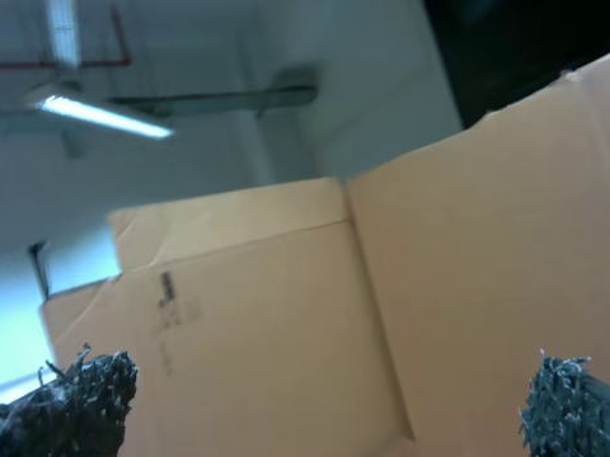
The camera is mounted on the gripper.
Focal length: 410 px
Could you check if the surface at (473, 265) is closer to the camera than 200cm? Answer: yep
For the surface at (378, 198) and the surface at (85, 197), whose distance to the camera is larger? Answer: the surface at (85, 197)
How far from the surface at (69, 97) is the surface at (473, 265)? Answer: approximately 327cm
I need to know which of the surface at (69, 188) and the surface at (281, 137) is farther from the camera. Answer: the surface at (281, 137)
I'd like to know which is nearer the camera: the surface at (69, 97) or the surface at (353, 231). Answer: the surface at (353, 231)
How far would I have to move to get from the surface at (281, 137) to the surface at (353, 231) in a straight line? Answer: approximately 398cm
Give the 3D distance separating the surface at (378, 198) and the surface at (85, 197). Answer: approximately 401cm
